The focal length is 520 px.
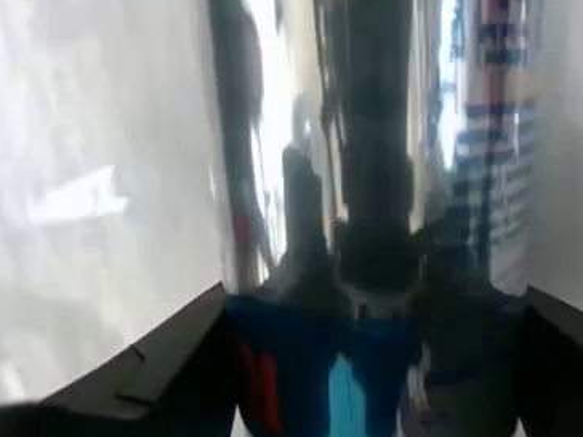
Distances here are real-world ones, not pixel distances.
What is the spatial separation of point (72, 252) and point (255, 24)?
0.318 feet

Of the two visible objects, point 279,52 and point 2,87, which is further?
point 2,87

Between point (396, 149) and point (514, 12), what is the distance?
0.026m

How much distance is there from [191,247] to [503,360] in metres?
0.079

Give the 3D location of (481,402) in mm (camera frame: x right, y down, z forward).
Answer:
(30, 29, 79)

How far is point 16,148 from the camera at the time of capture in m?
0.138

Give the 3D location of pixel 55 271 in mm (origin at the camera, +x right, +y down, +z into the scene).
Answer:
(-65, 15, 146)

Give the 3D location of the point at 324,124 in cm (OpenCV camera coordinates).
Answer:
(0.5, -1.3, 6.9)

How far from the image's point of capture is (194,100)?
119 millimetres

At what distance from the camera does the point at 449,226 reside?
72 mm

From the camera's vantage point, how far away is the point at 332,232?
0.072 metres

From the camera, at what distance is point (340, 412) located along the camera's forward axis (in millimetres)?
77

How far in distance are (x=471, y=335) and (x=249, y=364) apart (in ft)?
0.113

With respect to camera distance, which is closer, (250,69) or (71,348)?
(250,69)

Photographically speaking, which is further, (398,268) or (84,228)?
(84,228)

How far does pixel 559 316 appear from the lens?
85 millimetres

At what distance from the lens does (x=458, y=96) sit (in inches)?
2.70

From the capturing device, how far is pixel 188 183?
0.412ft

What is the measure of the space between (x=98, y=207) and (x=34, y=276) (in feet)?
0.107

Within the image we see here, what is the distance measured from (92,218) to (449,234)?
0.099m

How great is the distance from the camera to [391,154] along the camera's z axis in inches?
2.73
